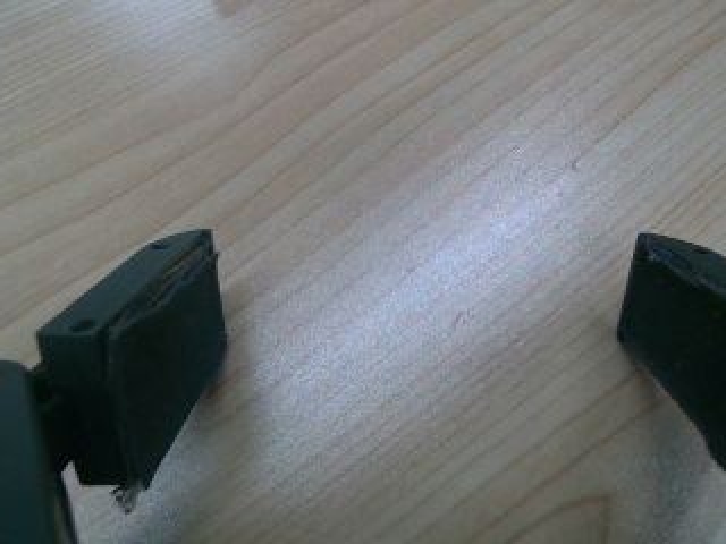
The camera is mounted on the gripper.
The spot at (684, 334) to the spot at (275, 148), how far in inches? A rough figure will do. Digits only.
4
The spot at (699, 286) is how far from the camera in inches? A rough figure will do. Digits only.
3
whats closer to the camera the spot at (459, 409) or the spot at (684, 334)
spot at (684, 334)
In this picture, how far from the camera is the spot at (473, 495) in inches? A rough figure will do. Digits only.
4
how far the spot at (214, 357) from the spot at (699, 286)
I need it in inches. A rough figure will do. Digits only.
3
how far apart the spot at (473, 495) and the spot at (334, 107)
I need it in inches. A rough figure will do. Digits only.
4
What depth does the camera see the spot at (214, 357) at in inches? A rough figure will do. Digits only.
4
